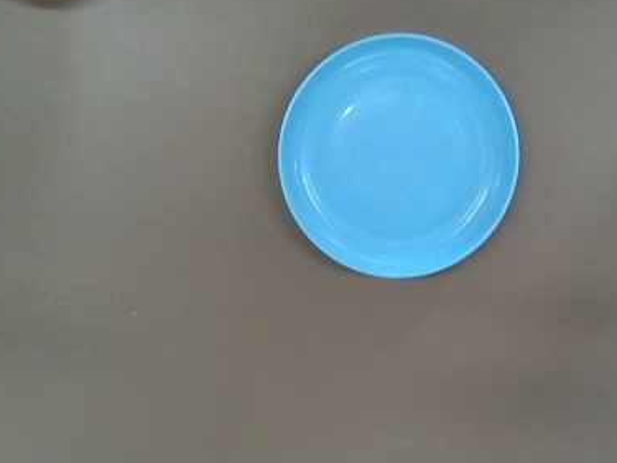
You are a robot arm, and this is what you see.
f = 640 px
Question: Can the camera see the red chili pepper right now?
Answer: No.

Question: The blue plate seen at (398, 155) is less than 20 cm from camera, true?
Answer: No.

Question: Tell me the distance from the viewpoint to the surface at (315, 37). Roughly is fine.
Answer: 54 cm.

